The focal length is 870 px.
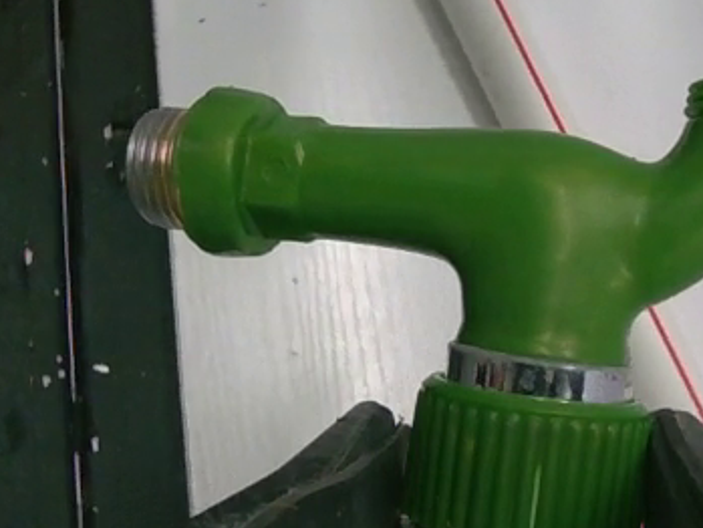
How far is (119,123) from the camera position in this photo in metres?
0.302

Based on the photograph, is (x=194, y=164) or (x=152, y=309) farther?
(x=152, y=309)

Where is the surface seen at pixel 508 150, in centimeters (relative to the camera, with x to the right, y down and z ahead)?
(2.4, -1.7, 13.0)

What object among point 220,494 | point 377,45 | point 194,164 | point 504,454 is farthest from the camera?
point 377,45

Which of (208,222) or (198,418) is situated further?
(198,418)

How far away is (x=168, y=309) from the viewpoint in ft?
0.949

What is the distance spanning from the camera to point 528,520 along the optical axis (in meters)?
0.116

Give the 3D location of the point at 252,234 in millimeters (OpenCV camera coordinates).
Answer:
(-15, -4, 146)

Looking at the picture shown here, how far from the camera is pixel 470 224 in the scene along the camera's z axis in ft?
0.425

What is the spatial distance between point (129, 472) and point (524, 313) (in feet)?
0.606

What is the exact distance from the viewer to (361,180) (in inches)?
5.36

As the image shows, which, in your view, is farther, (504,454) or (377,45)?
(377,45)

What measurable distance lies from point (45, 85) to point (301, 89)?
0.079m

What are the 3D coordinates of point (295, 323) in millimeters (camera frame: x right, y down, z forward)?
(-17, 20, 295)

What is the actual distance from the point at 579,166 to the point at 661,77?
0.820 ft

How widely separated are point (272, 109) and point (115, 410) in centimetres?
16.1

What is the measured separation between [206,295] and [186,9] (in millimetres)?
99

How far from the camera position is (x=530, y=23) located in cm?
34.1

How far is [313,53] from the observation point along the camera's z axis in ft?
1.049

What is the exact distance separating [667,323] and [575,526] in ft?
0.728

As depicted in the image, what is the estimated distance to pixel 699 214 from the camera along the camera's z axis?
0.120 m

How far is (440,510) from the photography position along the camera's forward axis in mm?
122

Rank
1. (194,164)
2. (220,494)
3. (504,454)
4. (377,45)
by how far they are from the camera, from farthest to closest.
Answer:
(377,45), (220,494), (194,164), (504,454)
